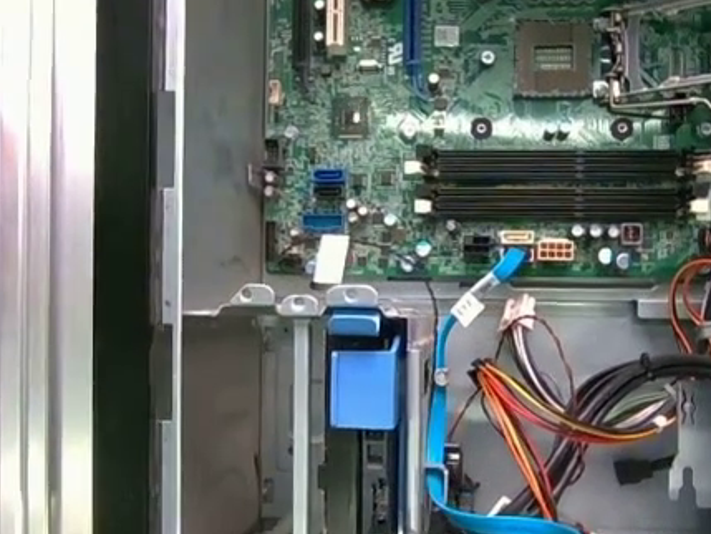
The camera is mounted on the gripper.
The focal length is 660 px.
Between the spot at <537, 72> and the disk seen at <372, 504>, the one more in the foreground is the disk seen at <372, 504>.
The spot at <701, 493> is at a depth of 282 millimeters.
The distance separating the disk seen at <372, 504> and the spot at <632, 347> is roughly 194 millimeters.
